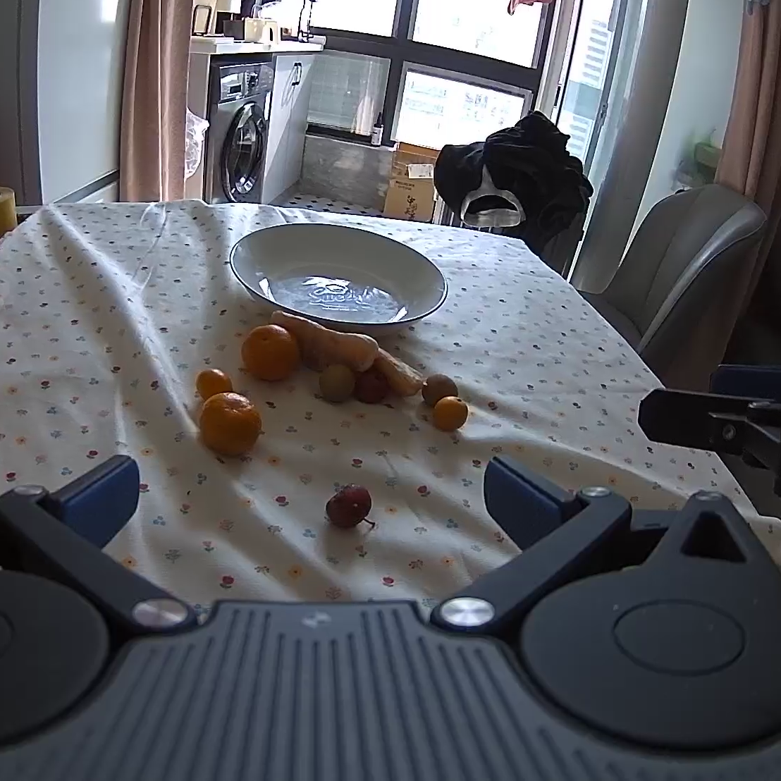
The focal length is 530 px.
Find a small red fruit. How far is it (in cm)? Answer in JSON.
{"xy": [347, 504], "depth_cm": 28.4}
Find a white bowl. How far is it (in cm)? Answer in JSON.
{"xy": [338, 281], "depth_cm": 54.2}
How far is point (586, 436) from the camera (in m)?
0.39
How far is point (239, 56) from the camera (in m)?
1.78
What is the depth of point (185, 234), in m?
0.61
